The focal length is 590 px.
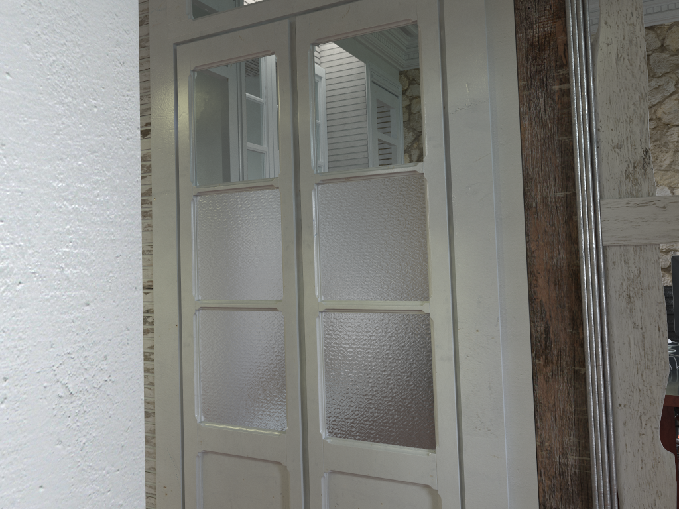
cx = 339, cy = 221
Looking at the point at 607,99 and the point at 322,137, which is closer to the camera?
the point at 607,99

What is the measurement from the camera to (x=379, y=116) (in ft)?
5.96

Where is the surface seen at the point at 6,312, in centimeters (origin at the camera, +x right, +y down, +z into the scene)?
(-16, 4, 29)

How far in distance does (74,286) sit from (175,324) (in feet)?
6.26

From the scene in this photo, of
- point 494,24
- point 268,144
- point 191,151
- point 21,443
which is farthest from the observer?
point 191,151

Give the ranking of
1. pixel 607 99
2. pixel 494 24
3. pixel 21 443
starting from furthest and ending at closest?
pixel 494 24 > pixel 607 99 > pixel 21 443

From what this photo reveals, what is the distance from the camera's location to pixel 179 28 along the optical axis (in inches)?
86.0

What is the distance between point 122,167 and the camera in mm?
358

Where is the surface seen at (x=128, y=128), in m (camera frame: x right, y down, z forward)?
(-0.13, -0.06, 0.36)

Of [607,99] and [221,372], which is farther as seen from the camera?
[221,372]

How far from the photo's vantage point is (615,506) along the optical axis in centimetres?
148

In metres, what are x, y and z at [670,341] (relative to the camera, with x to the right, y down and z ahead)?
(1.78, 0.65, 3.16)

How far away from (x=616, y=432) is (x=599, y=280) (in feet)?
1.27

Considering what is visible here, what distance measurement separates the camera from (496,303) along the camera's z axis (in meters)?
1.62

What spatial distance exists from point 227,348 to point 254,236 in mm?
407

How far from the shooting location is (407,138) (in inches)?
69.8

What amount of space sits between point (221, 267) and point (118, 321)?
5.75 feet

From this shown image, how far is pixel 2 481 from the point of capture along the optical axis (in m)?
0.28

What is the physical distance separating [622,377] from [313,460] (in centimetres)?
96

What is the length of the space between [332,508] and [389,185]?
3.38 ft

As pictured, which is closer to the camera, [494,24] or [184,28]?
[494,24]

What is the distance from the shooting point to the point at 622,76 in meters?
1.52

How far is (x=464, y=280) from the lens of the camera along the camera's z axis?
5.46ft
